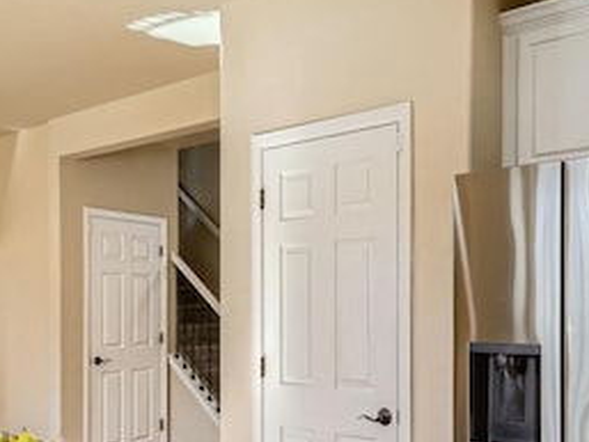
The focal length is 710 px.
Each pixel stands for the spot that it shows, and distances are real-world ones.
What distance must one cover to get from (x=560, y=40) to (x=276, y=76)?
1.21 m

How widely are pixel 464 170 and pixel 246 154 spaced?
1.12m

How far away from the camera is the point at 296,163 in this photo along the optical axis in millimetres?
3113

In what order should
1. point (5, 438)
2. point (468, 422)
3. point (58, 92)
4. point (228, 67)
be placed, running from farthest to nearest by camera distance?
point (58, 92)
point (228, 67)
point (468, 422)
point (5, 438)

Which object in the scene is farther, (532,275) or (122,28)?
(122,28)

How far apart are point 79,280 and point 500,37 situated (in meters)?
3.67

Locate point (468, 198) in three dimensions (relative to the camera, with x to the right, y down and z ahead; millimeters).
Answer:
(568, -65, 2320)

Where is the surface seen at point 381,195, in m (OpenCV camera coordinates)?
(0.34, -0.09, 2.82)

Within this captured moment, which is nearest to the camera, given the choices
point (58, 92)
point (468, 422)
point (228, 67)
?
point (468, 422)

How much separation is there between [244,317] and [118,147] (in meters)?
2.34

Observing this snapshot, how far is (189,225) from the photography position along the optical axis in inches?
275

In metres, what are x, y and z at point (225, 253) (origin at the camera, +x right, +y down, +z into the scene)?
(-0.32, 0.16, 3.36)

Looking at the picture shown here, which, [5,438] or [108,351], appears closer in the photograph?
[5,438]

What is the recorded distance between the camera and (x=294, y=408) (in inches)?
117

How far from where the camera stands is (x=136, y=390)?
5.59m

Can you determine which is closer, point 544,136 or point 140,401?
point 544,136

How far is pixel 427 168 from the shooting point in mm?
2692

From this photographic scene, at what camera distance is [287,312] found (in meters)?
3.07

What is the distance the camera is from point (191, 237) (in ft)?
22.9

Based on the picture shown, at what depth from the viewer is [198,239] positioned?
698 cm

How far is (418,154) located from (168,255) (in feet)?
12.1

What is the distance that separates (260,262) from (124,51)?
63.7 inches

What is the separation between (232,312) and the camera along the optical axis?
10.8ft
